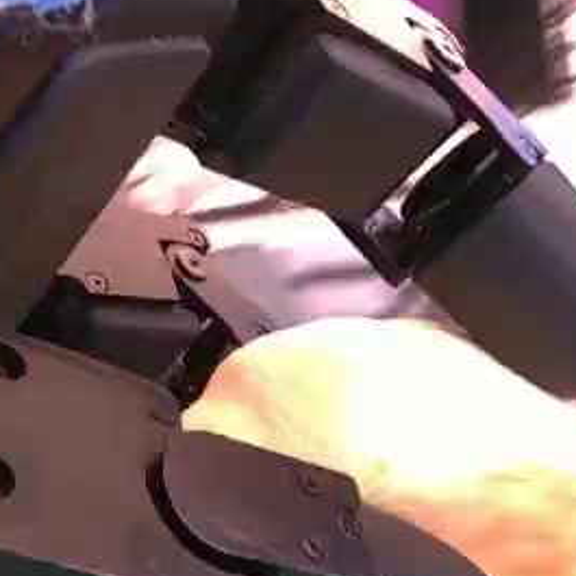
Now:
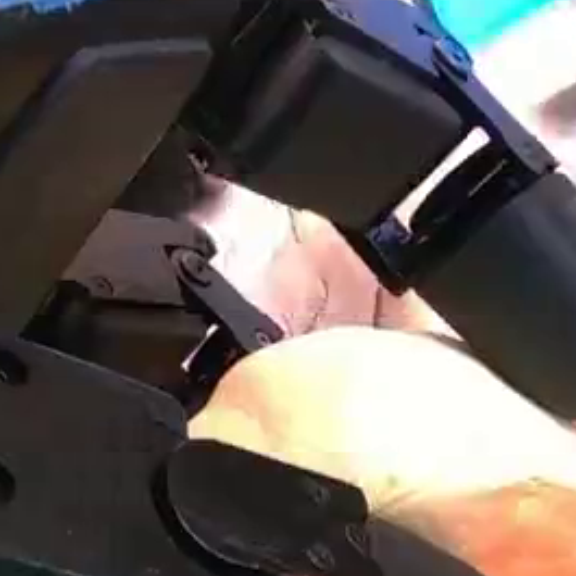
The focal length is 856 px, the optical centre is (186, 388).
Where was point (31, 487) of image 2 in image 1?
on the gripper
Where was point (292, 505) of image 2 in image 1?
on the gripper
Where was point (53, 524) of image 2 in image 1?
on the gripper
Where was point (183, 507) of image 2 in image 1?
on the gripper
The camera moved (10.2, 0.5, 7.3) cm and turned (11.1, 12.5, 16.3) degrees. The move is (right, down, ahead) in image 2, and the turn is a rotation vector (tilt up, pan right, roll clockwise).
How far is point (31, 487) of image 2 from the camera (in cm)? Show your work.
In image 1: it moves with the camera, so can't triangulate
Depth by eye ≈ 6.8 cm
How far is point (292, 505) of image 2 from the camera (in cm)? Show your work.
In image 1: it moves with the camera, so can't triangulate
Depth by eye ≈ 8.3 cm
